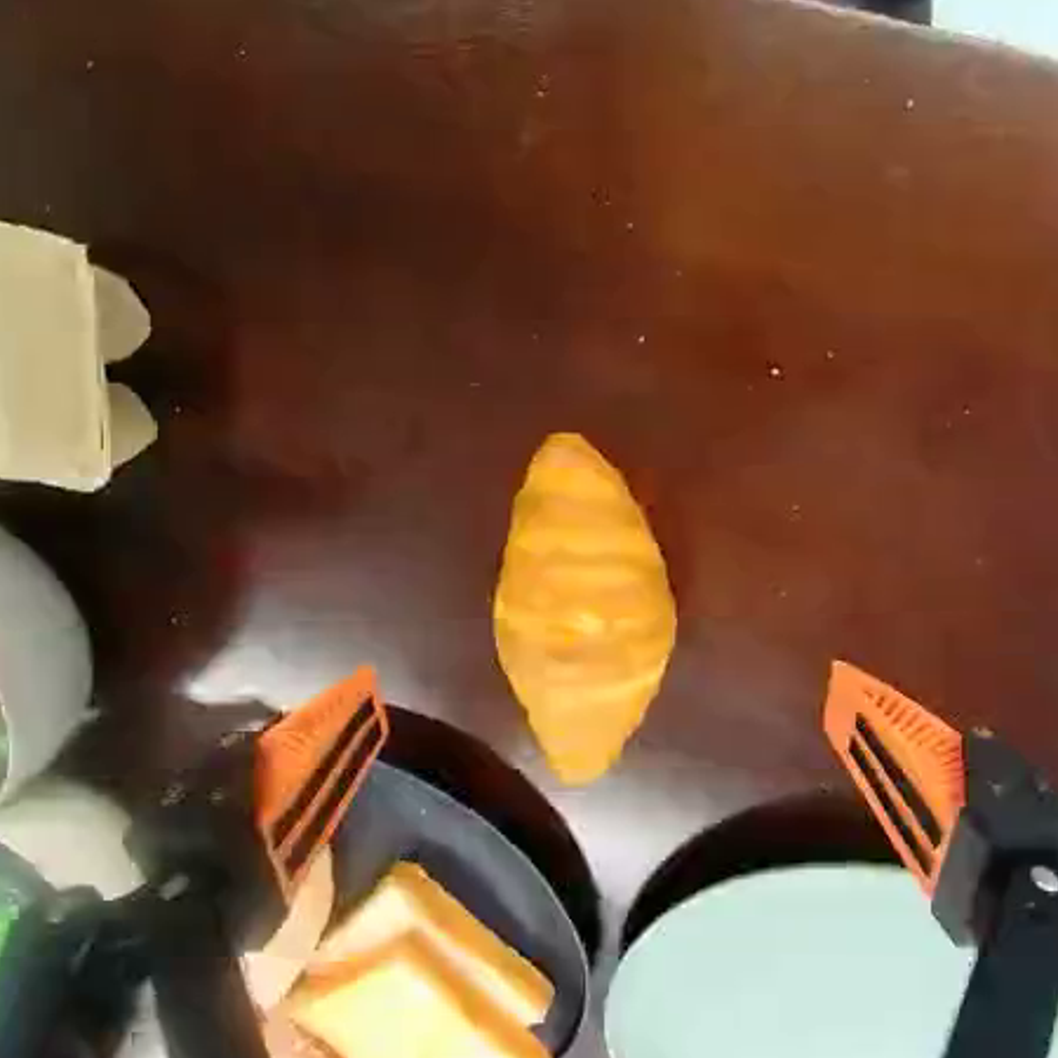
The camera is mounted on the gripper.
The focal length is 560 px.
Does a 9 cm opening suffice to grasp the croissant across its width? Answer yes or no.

Yes

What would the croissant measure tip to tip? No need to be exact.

12 cm

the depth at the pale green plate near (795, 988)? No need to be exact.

27 cm

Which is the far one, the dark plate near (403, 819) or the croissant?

The dark plate

